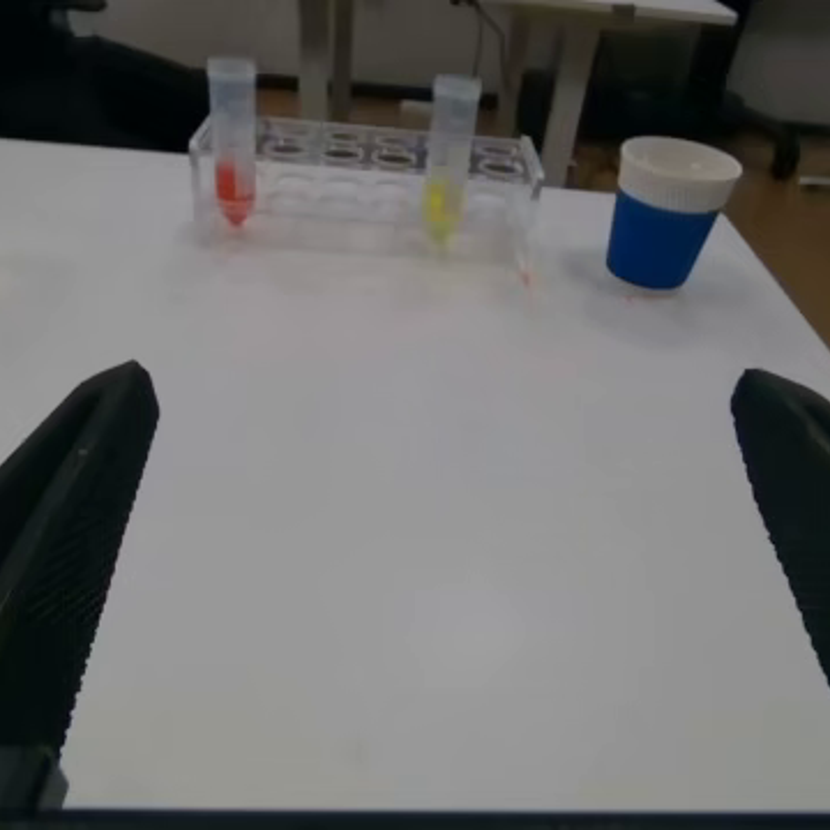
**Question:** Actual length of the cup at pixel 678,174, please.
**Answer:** 99 millimeters

